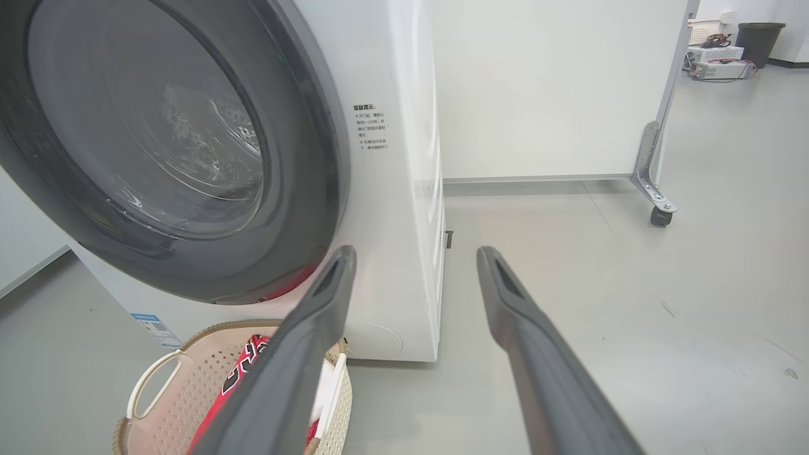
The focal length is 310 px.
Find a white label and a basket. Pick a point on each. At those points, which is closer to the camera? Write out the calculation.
White label: at (369, 117), depth ≈ 30.7 cm
Basket: at (155, 431), depth ≈ 42.3 cm
Depths: 30.7 < 42.3
Closer: white label
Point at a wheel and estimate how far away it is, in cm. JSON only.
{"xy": [661, 217], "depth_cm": 79.5}
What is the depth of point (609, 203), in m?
0.929
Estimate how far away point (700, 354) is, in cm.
51.8
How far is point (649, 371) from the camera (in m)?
0.510
